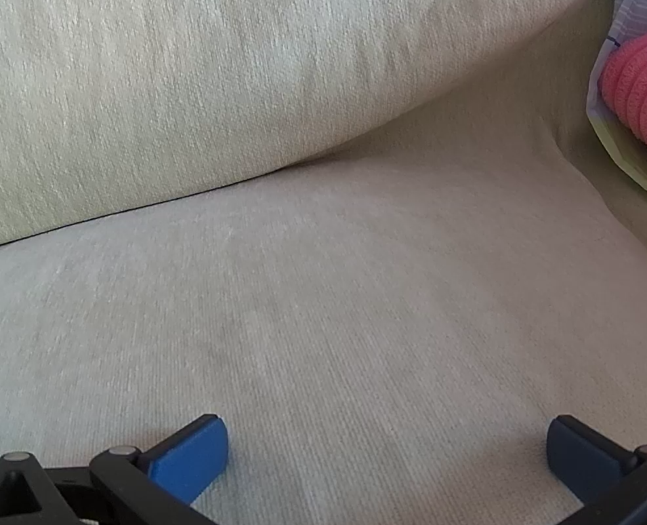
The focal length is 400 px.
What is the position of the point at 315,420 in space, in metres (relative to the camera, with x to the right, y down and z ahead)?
(-0.003, 0.051, 0.124)

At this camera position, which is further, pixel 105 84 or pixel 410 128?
pixel 410 128

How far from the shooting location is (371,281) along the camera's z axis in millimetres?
181

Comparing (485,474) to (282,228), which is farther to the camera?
(282,228)

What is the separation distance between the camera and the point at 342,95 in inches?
10.28

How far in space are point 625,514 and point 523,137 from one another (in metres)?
0.367

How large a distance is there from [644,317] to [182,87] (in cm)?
29.3

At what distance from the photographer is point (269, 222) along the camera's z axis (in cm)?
23.7

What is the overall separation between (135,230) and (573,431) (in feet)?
0.822

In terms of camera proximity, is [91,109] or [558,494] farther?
[91,109]

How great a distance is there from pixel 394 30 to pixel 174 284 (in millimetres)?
215

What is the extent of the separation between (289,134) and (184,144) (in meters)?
0.072

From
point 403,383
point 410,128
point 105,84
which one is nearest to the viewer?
point 403,383

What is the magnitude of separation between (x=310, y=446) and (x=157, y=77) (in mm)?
224

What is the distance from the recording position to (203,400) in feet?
0.433

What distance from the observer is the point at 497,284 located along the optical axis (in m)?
0.177

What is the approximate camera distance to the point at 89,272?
0.200 metres

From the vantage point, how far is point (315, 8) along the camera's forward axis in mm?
226

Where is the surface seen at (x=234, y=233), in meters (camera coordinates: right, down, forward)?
(-0.051, -0.017, 0.228)

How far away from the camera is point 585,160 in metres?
0.335

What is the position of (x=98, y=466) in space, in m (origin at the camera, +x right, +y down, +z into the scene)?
(-0.054, 0.043, 0.074)

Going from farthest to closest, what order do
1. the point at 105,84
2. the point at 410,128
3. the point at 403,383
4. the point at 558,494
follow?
the point at 410,128
the point at 105,84
the point at 403,383
the point at 558,494

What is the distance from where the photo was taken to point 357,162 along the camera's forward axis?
0.312 m
